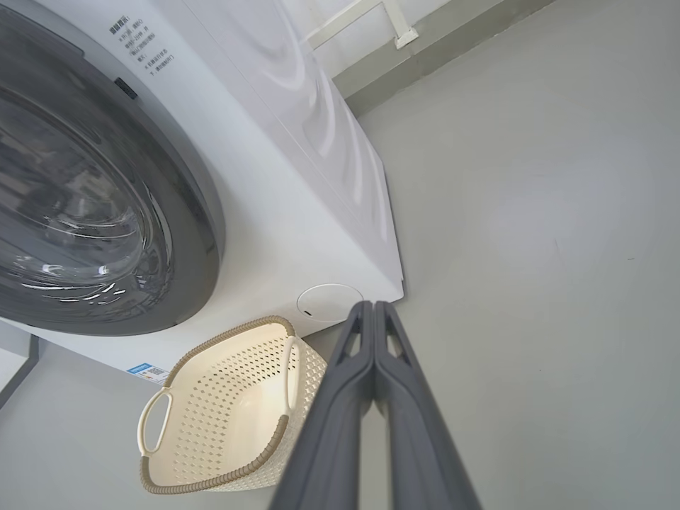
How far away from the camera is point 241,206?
0.408 m

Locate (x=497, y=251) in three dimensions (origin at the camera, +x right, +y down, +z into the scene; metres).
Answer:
(0.221, -0.006, 0.472)

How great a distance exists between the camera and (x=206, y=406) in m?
0.620

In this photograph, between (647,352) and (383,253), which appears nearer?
(647,352)

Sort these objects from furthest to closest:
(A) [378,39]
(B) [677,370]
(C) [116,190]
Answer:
1. (A) [378,39]
2. (C) [116,190]
3. (B) [677,370]

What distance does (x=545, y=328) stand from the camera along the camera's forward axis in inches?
14.81

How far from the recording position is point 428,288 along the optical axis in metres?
0.510

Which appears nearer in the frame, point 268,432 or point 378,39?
point 268,432

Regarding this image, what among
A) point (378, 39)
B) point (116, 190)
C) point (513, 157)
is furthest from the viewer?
point (378, 39)

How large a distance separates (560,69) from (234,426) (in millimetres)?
871

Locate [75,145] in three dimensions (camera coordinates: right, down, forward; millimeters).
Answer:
(-239, -100, 323)

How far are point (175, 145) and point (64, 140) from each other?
95 millimetres

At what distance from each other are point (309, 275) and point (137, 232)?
0.222 m

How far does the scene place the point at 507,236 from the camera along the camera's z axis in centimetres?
47.5

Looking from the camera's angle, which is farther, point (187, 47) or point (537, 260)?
point (537, 260)

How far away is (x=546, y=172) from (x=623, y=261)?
18.6 centimetres

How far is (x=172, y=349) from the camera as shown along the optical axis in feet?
2.114

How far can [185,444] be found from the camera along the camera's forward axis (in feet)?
1.865

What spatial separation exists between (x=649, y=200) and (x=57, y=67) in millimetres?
591

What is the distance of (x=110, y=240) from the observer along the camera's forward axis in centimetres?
47.0

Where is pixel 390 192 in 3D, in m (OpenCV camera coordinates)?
(0.104, -0.127, 0.695)

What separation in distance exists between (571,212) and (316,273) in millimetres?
349

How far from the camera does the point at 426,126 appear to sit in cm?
74.9
